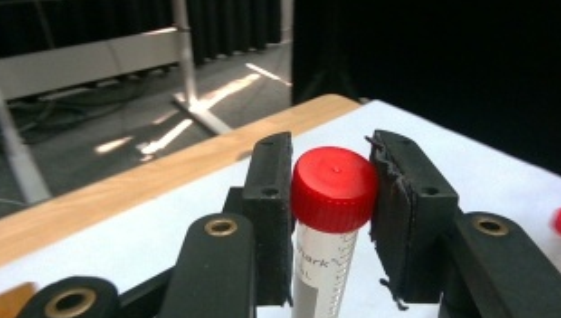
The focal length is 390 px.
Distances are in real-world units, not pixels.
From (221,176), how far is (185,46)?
141.7 centimetres

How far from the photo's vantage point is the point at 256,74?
2300mm

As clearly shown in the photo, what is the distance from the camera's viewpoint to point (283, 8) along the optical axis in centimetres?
263.2

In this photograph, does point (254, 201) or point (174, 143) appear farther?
point (174, 143)

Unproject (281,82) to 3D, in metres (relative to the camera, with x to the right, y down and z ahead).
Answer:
(0.007, -0.434, 2.210)

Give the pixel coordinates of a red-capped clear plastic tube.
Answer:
(328, 241)

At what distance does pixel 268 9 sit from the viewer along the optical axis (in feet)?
8.247

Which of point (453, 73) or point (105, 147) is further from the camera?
point (105, 147)

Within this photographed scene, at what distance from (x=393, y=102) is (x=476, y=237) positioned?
55.77 inches

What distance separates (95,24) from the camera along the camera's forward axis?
1.876 meters

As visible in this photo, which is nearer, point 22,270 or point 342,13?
point 22,270

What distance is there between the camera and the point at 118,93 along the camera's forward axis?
2.084 meters

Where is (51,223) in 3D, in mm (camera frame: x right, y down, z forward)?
(-247, 69, 433)

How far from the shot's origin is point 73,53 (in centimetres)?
154.1

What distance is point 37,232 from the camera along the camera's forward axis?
0.423 metres

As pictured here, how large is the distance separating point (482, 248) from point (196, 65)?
2.446 m

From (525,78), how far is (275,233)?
1109mm

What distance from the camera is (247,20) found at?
8.024 ft
